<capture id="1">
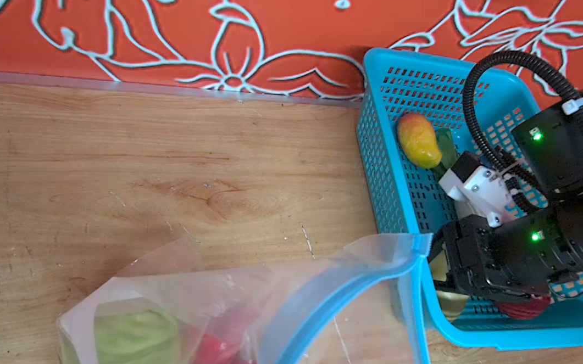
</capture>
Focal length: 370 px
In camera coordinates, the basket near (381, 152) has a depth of 46.9 cm.
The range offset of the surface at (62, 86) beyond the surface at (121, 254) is 8.5 cm.
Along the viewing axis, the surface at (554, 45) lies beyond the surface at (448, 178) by 19.2 cm.
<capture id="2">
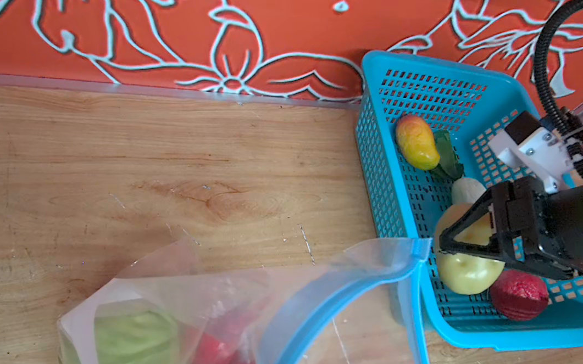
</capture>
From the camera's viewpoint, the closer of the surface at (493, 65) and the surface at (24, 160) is the surface at (24, 160).
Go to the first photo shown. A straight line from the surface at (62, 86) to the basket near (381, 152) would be 41.0 cm long.
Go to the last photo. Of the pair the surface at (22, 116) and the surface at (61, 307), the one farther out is the surface at (22, 116).
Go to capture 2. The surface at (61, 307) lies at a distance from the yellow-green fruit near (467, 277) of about 41.8 cm.
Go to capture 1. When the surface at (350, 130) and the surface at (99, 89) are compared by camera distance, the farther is the surface at (350, 130).
